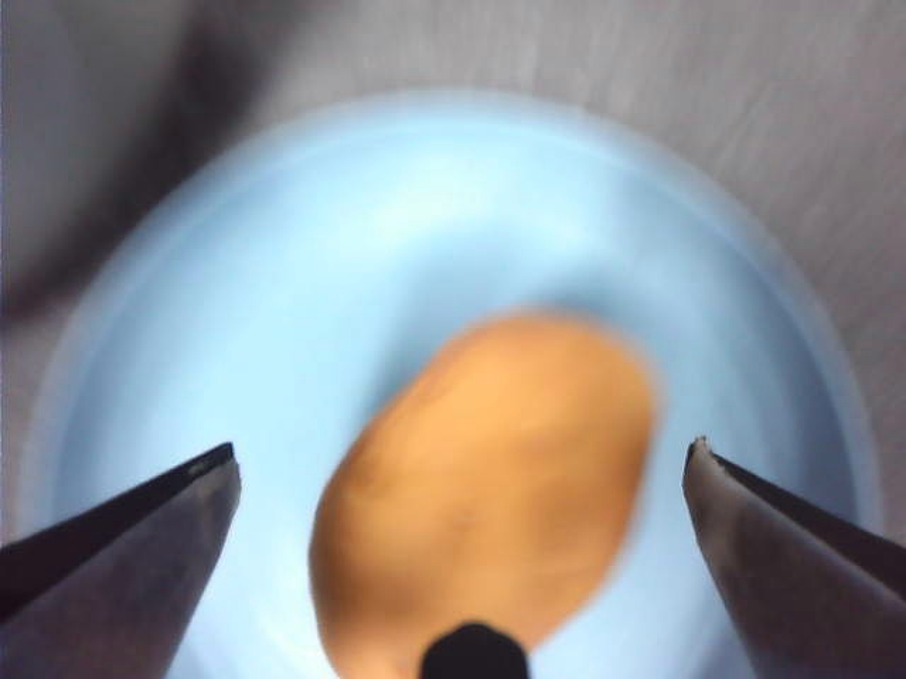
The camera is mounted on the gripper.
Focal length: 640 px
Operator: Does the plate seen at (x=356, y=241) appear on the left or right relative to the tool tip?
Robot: left
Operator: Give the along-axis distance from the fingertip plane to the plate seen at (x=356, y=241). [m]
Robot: 0.064
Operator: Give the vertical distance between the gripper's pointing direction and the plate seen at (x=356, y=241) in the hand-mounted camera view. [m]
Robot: 0.032 up
